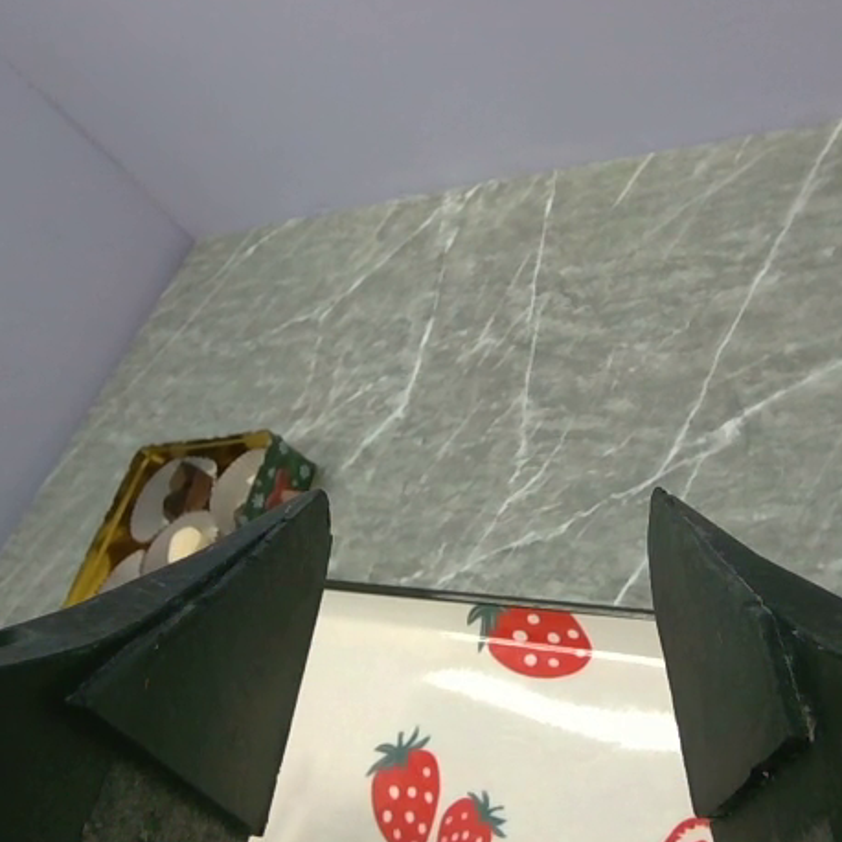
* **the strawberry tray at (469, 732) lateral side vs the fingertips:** left
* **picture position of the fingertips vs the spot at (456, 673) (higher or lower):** higher
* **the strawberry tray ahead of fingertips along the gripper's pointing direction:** 4.4 cm
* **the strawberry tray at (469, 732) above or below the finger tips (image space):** below
